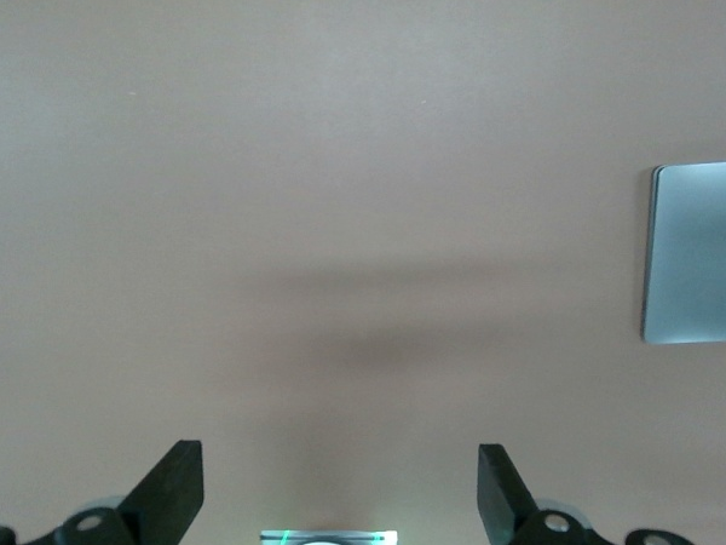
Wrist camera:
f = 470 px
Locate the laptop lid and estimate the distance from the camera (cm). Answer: (703, 252), 52 centimetres
